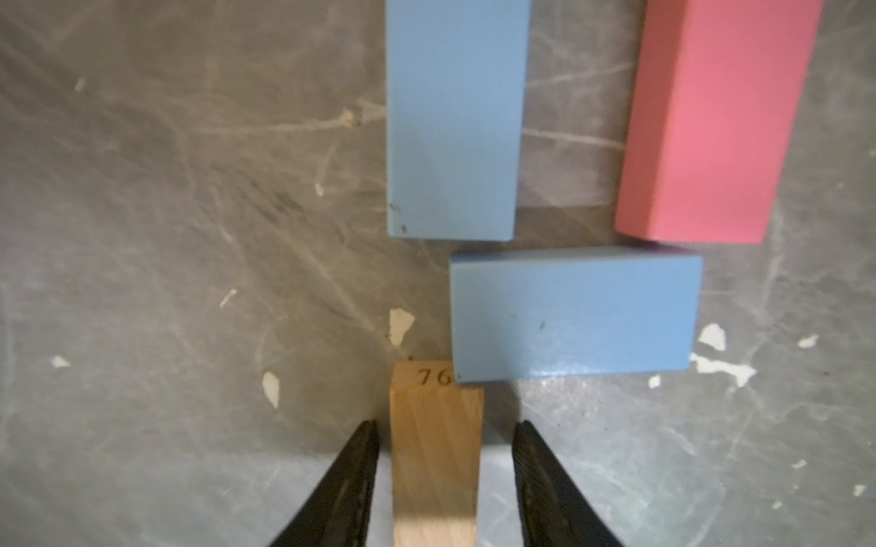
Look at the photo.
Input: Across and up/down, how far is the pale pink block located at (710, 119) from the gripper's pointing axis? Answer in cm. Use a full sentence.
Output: Aligning the claw with the pale pink block located at (710, 119) in the gripper's own frame takes 5.9 centimetres right and 8.5 centimetres up.
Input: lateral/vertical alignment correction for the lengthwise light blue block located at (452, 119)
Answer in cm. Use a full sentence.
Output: The in-plane displacement between the gripper axis and the lengthwise light blue block located at (452, 119) amounts to 0.2 centimetres right and 8.5 centimetres up.
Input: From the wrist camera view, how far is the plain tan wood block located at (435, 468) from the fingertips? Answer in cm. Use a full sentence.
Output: The plain tan wood block located at (435, 468) sits 1.1 centimetres from the gripper's fingertips.
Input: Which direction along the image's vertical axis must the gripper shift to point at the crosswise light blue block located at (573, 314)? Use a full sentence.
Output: In image space, the end effector points at the crosswise light blue block located at (573, 314) after moving up.
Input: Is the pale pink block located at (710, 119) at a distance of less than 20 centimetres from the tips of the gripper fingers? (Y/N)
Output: Y.
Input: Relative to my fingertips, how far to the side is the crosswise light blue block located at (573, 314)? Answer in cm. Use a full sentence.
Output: For the fingers to line up with the crosswise light blue block located at (573, 314), the hand should shift 3.3 centimetres right.
